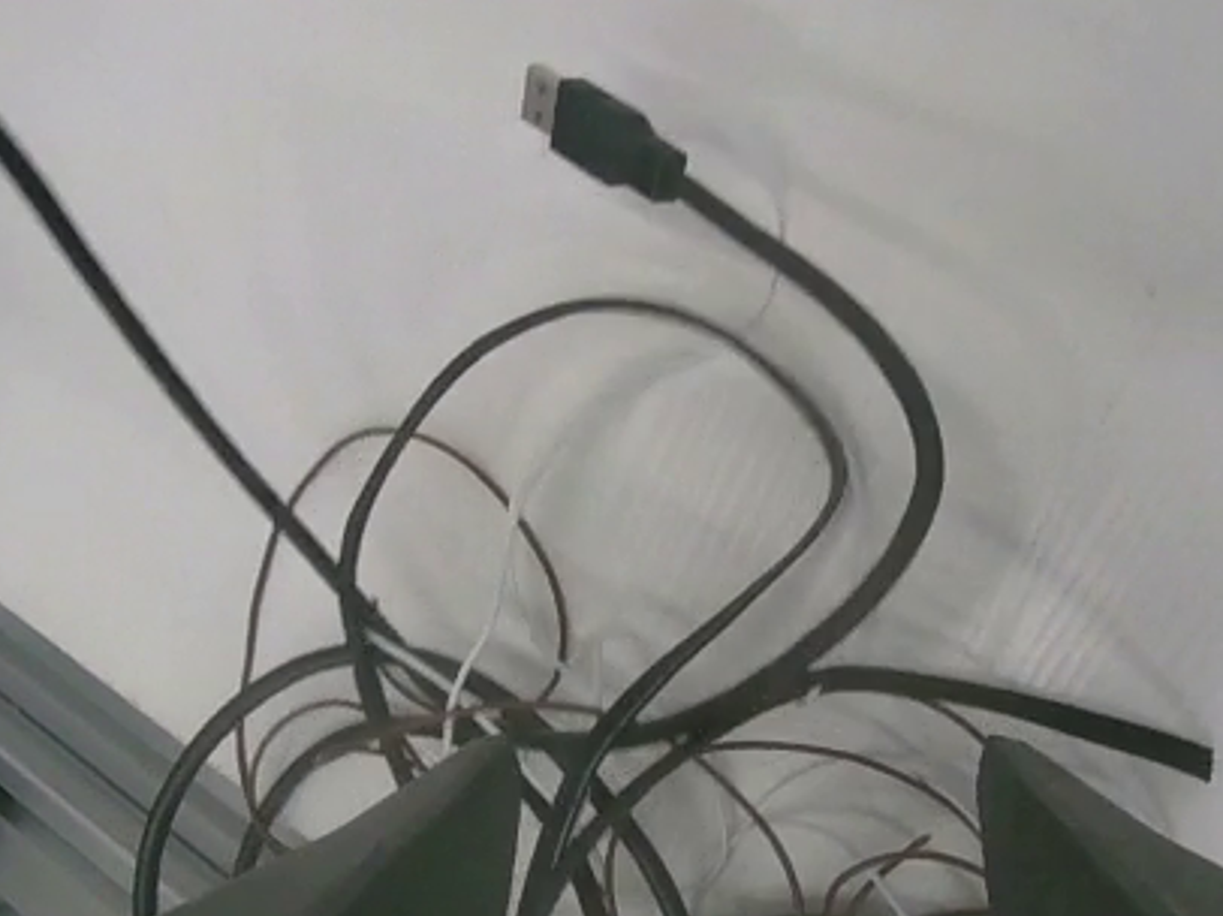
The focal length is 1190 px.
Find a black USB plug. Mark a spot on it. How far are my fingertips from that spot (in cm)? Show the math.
Where the fingertips would meet: pixel (751, 768), depth ≈ 14.9 cm
Black USB plug: pixel (603, 134), depth ≈ 30.4 cm
Forward = object depth - fingertip depth = 30.4 - 14.9 = 15.5 cm
Right of the fingertips ≈ -4.0 cm
Down from the fingertips ≈ -14.4 cm
Distance = √(forward² + right² + down²) = √(15.5² + (-4.0)² + (-14.4)²) = 21.5 cm
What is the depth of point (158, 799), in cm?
33.5
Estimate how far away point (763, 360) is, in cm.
29.7
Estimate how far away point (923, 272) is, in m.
0.287
